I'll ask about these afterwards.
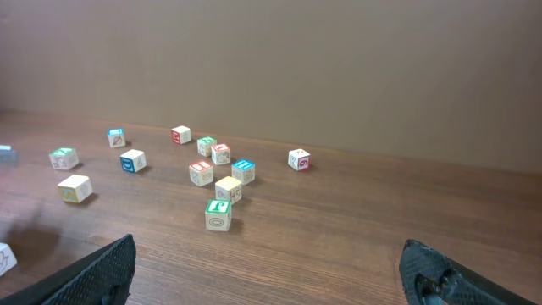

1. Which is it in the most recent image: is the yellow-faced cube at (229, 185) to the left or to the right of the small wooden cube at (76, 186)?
right
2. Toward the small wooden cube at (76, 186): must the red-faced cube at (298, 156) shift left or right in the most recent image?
left
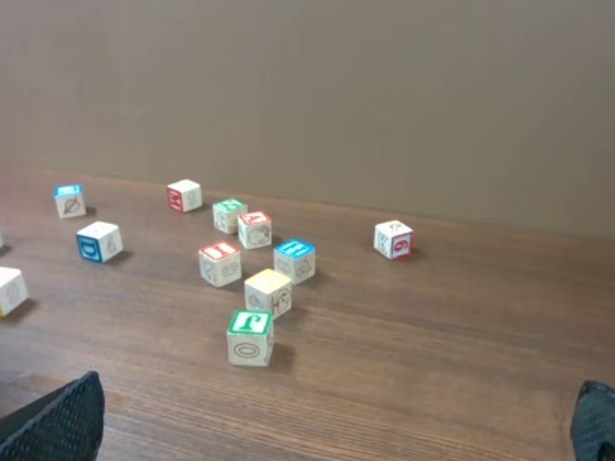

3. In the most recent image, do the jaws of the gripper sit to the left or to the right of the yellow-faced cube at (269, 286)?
right
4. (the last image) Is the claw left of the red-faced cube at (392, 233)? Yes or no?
yes
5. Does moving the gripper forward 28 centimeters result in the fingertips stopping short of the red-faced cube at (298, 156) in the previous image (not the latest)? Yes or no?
yes
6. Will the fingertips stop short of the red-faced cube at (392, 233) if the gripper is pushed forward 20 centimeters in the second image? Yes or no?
yes
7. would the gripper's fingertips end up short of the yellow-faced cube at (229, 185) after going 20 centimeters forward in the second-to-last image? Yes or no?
yes
